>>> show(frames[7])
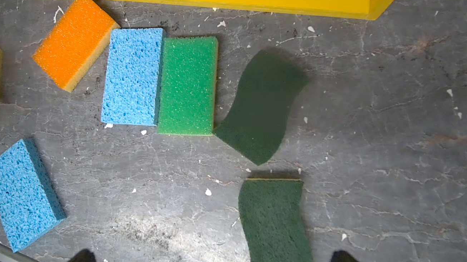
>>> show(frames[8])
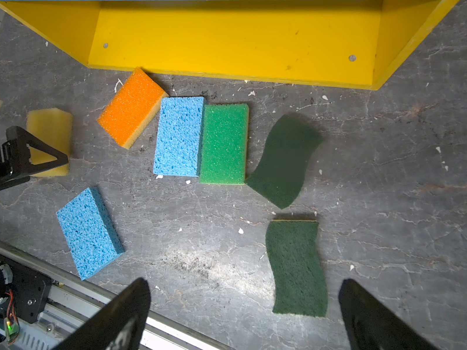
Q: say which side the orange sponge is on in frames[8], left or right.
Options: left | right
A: left
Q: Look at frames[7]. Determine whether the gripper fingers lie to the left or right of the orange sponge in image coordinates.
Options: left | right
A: right
